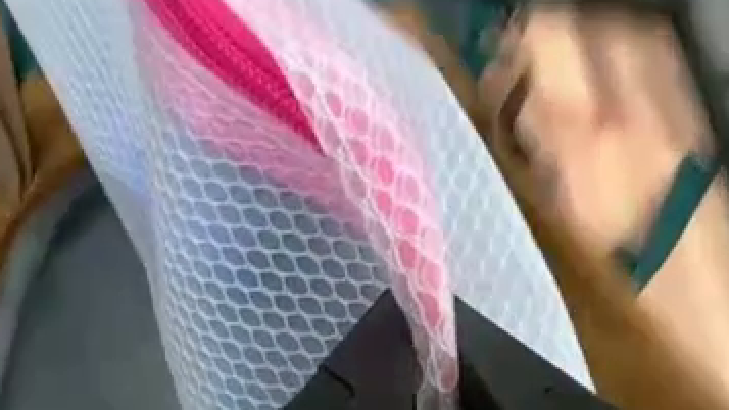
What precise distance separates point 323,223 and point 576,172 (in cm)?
38.1

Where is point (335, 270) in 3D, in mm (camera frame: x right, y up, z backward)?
(-5, -11, -113)

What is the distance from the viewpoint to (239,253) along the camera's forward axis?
0.380 ft

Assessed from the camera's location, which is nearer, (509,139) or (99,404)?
(99,404)

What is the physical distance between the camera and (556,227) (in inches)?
15.03

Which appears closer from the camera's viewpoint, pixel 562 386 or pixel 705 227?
pixel 562 386

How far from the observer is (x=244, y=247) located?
116mm

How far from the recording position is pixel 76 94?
132 millimetres

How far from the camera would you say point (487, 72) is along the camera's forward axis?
46.7 cm

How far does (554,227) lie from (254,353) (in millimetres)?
294

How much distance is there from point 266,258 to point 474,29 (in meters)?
0.408

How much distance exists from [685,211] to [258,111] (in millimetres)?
434

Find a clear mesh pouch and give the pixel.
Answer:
[260,145]

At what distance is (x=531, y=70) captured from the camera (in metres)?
0.491

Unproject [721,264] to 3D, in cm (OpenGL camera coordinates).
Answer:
(24.7, -4.1, -45.6)

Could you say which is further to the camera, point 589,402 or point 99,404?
point 99,404

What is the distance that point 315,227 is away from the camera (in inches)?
4.44

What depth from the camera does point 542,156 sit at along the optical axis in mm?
450
